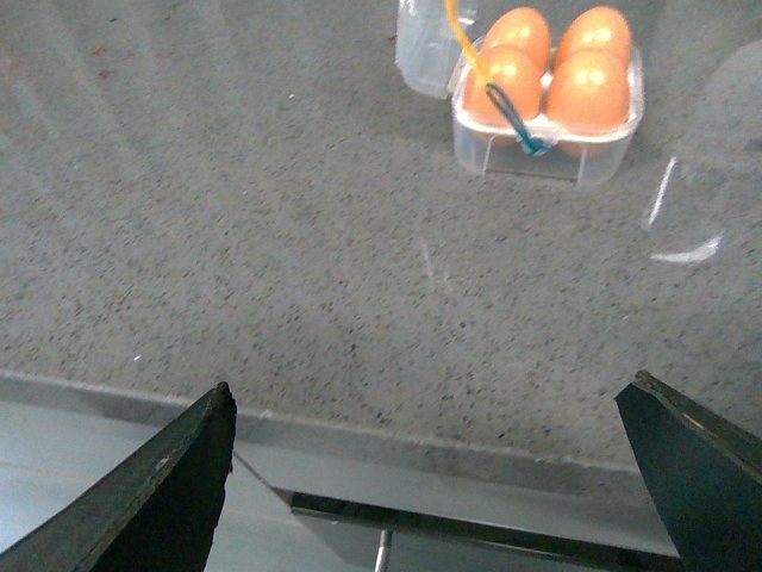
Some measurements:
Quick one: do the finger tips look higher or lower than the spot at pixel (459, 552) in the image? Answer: higher
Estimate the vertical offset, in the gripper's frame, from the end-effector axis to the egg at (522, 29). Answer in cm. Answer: up: 6.5 cm
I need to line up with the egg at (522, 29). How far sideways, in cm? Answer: right: 7.1 cm
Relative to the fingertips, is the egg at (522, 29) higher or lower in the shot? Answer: higher
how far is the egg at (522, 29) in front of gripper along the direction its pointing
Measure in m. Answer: 0.225 m
